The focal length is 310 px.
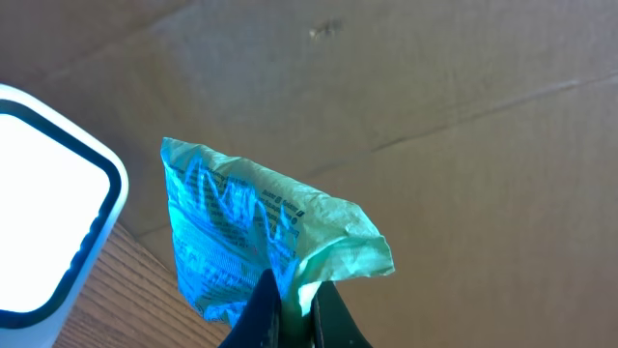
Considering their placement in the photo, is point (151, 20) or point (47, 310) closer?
point (47, 310)

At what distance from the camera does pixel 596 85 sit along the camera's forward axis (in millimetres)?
216

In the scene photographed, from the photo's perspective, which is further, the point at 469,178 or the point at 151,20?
the point at 469,178

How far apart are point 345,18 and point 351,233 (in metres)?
0.158

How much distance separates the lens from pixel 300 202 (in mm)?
92

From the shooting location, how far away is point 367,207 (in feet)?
0.919

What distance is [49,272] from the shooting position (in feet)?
0.455

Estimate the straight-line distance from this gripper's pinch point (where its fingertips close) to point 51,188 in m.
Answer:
0.128

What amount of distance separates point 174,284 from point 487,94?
1.027 feet

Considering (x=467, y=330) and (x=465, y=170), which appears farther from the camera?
(x=467, y=330)

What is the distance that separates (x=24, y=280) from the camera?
131 mm

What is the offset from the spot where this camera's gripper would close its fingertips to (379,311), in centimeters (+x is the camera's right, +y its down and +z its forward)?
(8.8, 12.9, 27.3)

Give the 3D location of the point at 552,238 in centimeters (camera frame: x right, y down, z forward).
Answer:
(23.9, 6.4, 30.0)

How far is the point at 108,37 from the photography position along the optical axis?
201 mm

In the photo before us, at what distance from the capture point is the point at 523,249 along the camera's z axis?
0.310m

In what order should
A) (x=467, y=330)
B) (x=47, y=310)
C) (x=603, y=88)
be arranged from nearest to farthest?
(x=47, y=310)
(x=603, y=88)
(x=467, y=330)

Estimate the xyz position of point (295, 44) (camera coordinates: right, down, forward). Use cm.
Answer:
(-0.7, -8.3, 20.4)

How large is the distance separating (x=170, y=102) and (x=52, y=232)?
0.381 feet

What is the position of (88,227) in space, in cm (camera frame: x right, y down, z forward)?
(-10.8, 2.7, 15.4)

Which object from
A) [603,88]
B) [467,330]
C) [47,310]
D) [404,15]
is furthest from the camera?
[467,330]

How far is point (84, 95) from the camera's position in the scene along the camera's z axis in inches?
8.73

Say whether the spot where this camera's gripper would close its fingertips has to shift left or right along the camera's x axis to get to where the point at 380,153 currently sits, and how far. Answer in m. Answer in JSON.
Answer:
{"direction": "right", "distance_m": 0.060}

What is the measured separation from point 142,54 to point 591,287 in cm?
48.9

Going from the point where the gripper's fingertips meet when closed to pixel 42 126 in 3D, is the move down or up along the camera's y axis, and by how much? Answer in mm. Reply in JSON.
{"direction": "up", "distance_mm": 56}

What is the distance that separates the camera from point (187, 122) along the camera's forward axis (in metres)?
0.234

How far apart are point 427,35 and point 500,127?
0.095 m

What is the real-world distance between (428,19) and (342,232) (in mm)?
171
